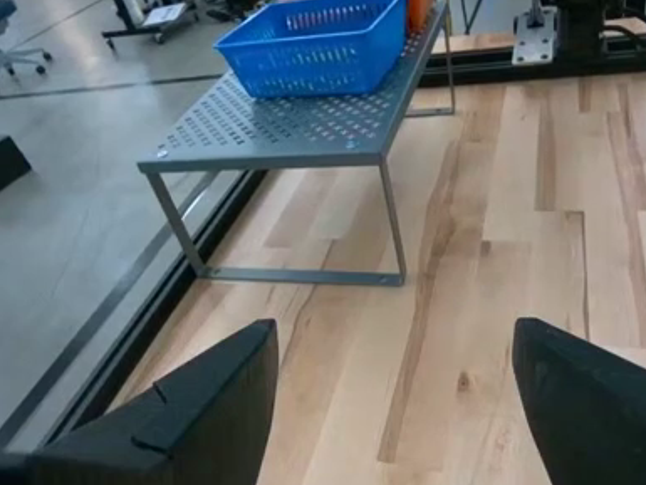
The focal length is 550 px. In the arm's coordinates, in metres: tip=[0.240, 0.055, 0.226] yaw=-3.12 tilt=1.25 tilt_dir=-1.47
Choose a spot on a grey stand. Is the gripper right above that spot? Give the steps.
Grey stand: at (239, 131)
Going straight down, the gripper lands: below the image
Error right in the image ≈ -0.133 m
Error up in the image ≈ 0.345 m
Image right, in the arm's axes = (cos(yaw), sin(yaw)) = (cos(-3.12), sin(-3.12)) = (-1.000, -0.022)
Image up, in the arm's axes = (-sin(yaw), cos(yaw)) = (0.022, -1.000)
Move = error right × image right + error up × image up = -0.133 × (-1.000, -0.022) + 0.345 × (0.022, -1.000) = (0.141, -0.342) m
New position = tip + move = (0.240, 0.055) + (0.141, -0.342) = (0.381, -0.287) m
Length of the move = √(0.141² + (-0.342)²) = 0.370 m
Lined up (within 0.02 m)? 0.370 ≥ 0.02, so no
